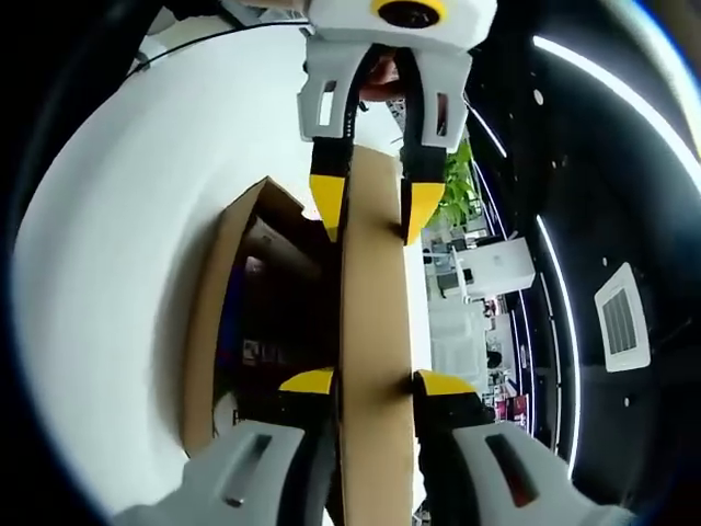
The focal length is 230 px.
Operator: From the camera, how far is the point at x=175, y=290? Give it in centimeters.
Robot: I'd estimate 18.1 cm.
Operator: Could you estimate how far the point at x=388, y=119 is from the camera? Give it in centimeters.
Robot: About 130.7 cm from the camera.
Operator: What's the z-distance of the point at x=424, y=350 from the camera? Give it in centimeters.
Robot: Roughly 85.1 cm from the viewpoint.
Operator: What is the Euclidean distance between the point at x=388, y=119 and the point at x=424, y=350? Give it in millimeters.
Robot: That's roughly 1380 mm.
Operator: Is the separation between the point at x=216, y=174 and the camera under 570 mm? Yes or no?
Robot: Yes
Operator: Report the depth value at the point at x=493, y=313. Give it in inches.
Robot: 207.7 in from the camera.
